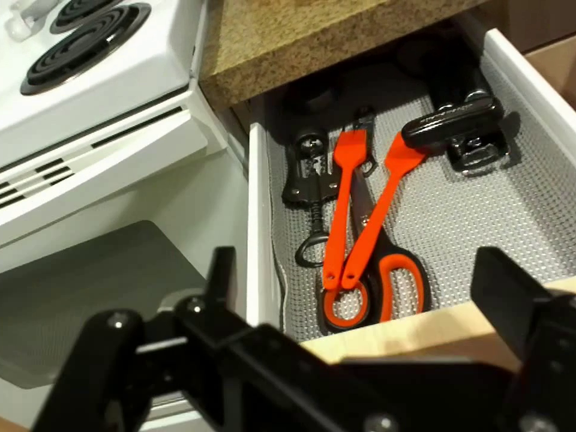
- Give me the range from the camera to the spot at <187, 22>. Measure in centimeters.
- 47.4 cm
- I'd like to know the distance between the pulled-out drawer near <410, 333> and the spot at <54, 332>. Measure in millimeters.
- 668 mm
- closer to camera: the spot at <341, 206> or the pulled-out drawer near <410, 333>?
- the pulled-out drawer near <410, 333>
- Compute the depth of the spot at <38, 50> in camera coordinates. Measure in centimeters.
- 63.9 cm
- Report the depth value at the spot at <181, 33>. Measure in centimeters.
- 44.3 cm
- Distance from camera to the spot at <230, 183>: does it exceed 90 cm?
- nope
